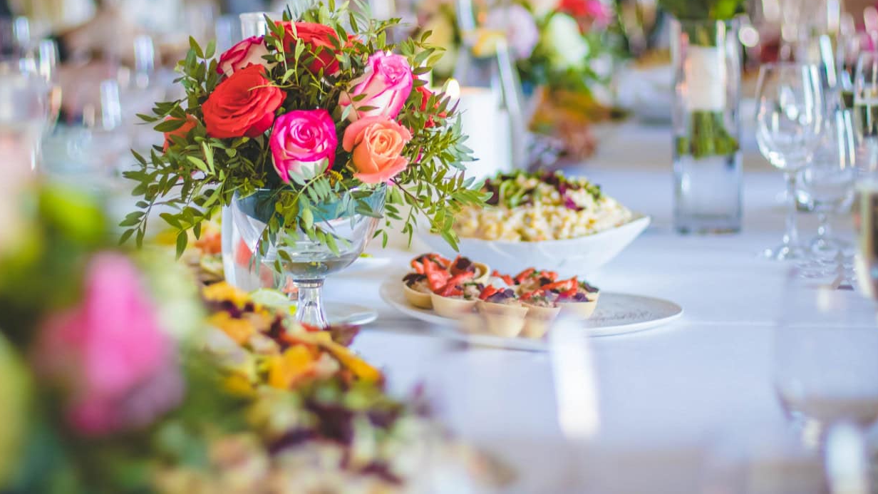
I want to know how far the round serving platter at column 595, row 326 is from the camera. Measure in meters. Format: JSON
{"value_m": 1.54}
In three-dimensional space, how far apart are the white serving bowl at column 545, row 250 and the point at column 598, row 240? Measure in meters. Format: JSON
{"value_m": 0.05}
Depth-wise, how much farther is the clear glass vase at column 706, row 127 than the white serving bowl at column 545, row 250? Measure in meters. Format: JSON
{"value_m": 0.37}
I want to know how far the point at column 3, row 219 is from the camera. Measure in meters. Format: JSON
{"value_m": 1.00}
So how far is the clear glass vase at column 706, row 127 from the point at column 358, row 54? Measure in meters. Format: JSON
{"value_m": 0.70}
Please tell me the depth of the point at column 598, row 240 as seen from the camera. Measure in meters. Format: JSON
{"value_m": 1.72}
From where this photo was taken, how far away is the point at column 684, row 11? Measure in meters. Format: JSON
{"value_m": 2.12}
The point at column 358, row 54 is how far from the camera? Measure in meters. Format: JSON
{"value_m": 1.51}
